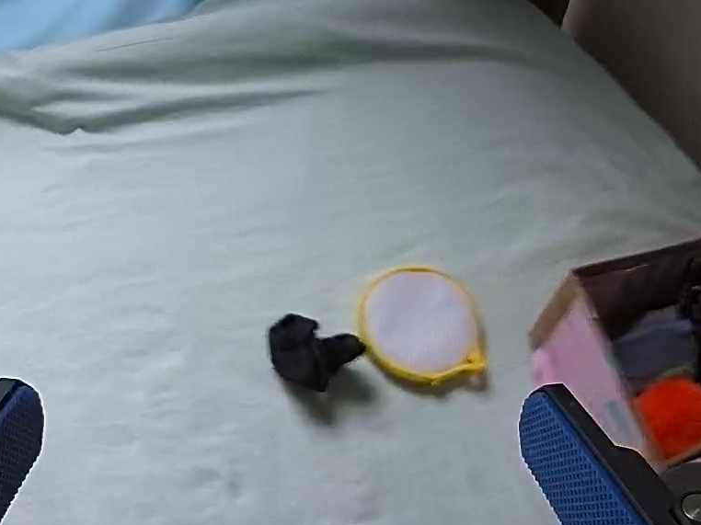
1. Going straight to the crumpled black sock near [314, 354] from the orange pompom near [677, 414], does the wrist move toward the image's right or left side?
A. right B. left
B
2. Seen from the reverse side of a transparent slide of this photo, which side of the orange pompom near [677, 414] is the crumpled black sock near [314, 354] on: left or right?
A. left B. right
B
